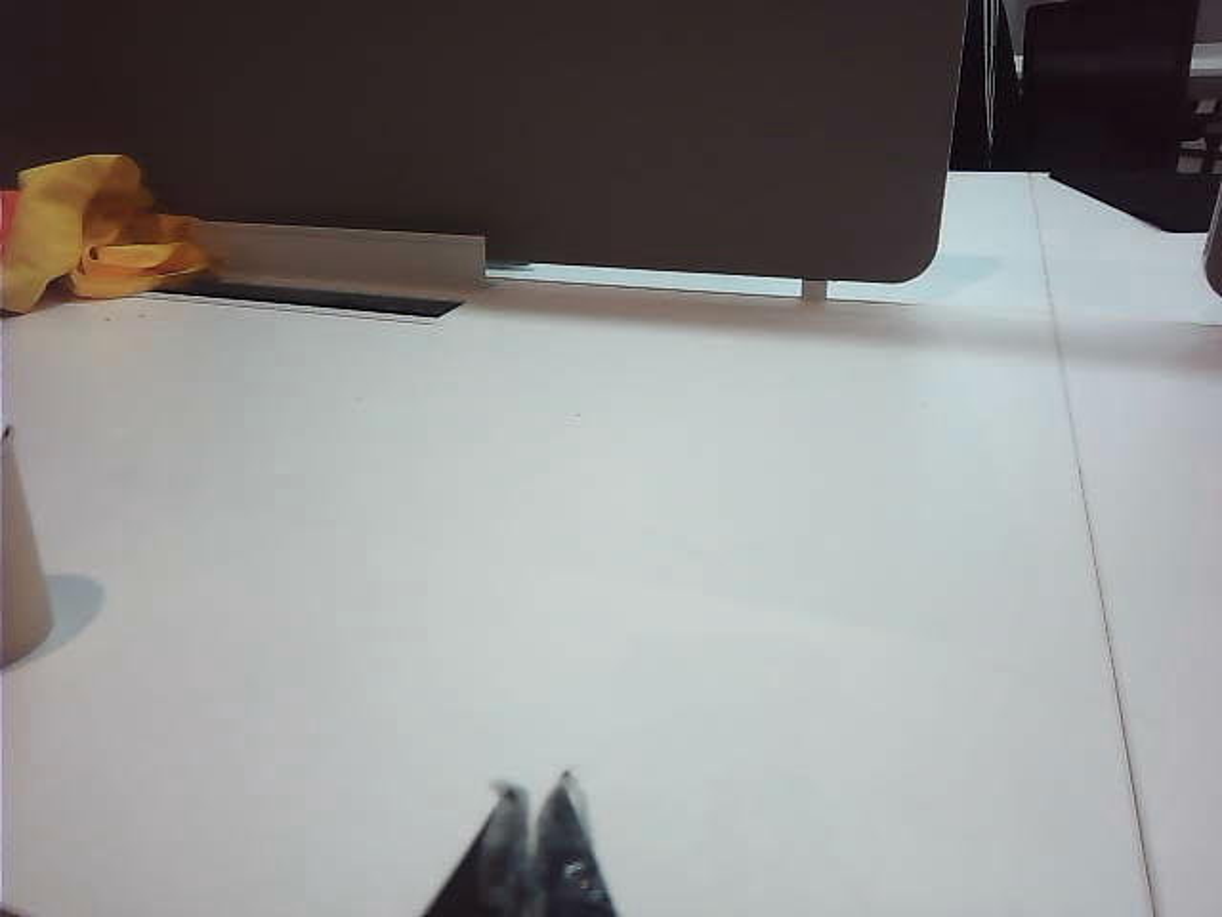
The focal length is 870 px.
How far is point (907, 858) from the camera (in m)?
0.273
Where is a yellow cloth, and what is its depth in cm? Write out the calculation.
Pixel: (86, 228)
Edge pixels: (85, 158), (107, 295)
Apparent span = √((107 - 85)² + (295 - 158)²) = 139 px
Real span ≈ 14.1 cm
Depth = focal length · real span / apparent span = 870 · 14.1 / 139 = 88.3 cm
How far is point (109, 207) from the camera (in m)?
0.931
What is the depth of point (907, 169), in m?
0.714
